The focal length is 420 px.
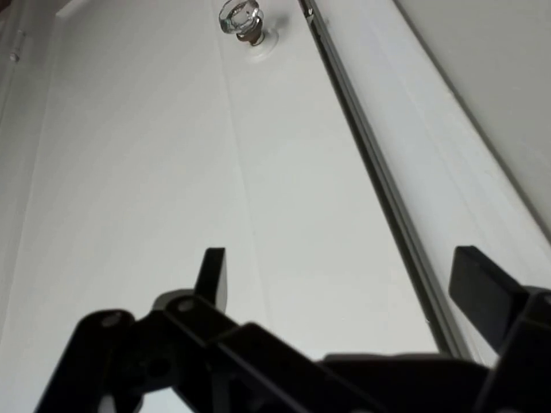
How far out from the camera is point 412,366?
0.308ft

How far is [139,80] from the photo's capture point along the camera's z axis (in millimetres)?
730

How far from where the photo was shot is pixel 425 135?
0.42m

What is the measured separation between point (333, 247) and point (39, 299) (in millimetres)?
454

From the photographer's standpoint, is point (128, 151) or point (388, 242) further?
point (128, 151)

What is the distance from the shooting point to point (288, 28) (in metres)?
0.59

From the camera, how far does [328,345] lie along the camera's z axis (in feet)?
1.18

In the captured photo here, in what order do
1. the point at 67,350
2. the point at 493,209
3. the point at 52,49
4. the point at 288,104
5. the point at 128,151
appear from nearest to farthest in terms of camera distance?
the point at 67,350 < the point at 493,209 < the point at 288,104 < the point at 128,151 < the point at 52,49

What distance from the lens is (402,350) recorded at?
32.8 centimetres

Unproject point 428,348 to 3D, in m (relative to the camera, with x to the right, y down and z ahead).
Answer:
(0.115, 0.107, 0.319)

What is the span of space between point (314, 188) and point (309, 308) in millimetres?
127

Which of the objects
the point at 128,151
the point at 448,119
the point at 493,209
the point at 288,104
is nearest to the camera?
the point at 493,209

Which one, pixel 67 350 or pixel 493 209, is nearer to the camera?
pixel 67 350

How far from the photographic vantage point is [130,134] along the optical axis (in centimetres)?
66.4

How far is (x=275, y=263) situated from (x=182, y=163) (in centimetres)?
22.4

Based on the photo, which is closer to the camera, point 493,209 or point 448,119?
point 493,209

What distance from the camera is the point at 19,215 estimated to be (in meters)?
0.72

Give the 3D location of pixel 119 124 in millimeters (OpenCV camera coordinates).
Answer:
(-259, -137, 693)

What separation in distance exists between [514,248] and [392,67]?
249mm

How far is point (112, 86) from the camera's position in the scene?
769 mm

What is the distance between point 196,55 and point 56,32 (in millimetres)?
576

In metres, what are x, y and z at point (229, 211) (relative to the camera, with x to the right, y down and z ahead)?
(-0.053, 0.006, 0.486)

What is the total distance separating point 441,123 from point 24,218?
666 mm
